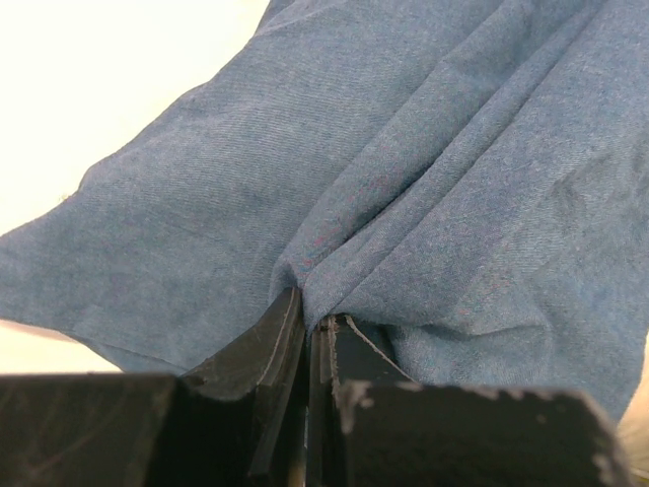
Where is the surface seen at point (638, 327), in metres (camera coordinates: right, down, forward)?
(0.119, 0.032, 0.163)

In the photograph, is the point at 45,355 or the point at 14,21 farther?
the point at 14,21

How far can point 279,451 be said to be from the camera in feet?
0.250

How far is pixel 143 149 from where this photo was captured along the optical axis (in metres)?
0.184

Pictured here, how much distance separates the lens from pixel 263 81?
0.178m

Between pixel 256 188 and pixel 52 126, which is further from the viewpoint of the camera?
pixel 52 126

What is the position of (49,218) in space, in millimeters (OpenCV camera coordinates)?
(-122, -11, 194)

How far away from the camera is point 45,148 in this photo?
0.250 m

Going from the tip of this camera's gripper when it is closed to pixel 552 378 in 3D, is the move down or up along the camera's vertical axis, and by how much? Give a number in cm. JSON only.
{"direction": "down", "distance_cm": 3.1}

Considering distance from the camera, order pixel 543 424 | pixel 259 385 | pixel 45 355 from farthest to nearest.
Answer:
pixel 45 355
pixel 259 385
pixel 543 424

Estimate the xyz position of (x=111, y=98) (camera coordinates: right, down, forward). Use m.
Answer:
(-0.129, -0.087, 0.265)

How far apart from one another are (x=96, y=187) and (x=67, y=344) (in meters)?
0.095

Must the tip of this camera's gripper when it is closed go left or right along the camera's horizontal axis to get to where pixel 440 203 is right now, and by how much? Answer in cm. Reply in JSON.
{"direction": "right", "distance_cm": 3.8}

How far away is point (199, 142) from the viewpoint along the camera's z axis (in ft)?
0.574

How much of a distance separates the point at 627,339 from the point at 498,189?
0.279ft

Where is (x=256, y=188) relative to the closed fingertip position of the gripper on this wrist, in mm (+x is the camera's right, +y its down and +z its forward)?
(-23, -40, 24)

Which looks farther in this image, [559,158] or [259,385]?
[559,158]

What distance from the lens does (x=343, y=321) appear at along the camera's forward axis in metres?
0.111

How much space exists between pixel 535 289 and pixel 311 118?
10.3cm

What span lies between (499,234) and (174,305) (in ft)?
0.439

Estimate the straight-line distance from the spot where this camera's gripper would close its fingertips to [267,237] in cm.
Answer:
3.9

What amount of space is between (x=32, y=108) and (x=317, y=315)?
0.771 ft

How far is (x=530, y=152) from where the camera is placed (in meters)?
0.131

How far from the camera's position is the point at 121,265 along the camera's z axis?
0.191 meters

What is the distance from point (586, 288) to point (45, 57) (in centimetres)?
31.1

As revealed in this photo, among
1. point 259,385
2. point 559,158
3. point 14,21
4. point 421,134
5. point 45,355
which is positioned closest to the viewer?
point 259,385

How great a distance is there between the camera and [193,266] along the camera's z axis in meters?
0.184
